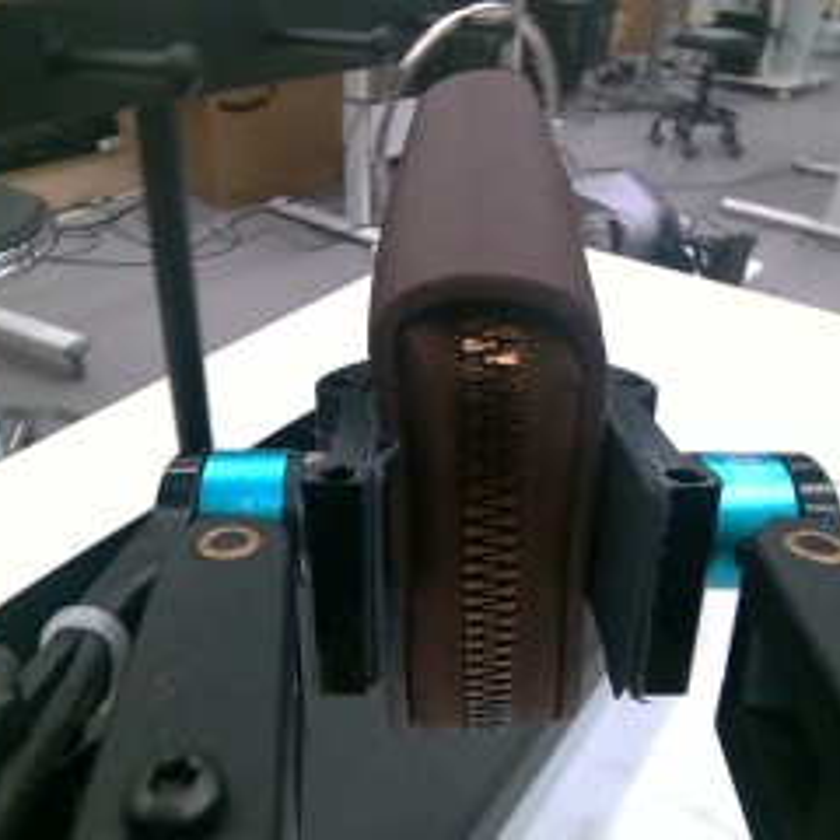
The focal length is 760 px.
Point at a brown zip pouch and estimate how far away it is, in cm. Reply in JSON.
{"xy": [488, 337], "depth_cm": 8.3}
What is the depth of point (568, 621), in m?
0.095
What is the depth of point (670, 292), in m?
0.515
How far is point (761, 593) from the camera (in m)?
0.071
